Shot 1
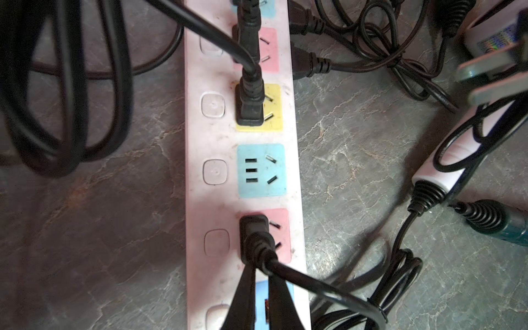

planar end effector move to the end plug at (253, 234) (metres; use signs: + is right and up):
[-0.005, +0.006]
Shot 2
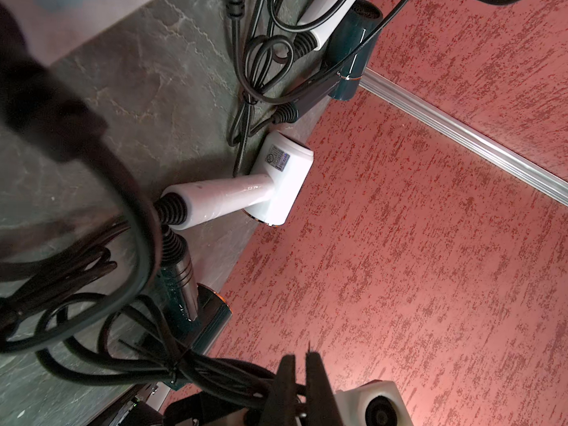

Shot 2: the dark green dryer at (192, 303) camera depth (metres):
0.311
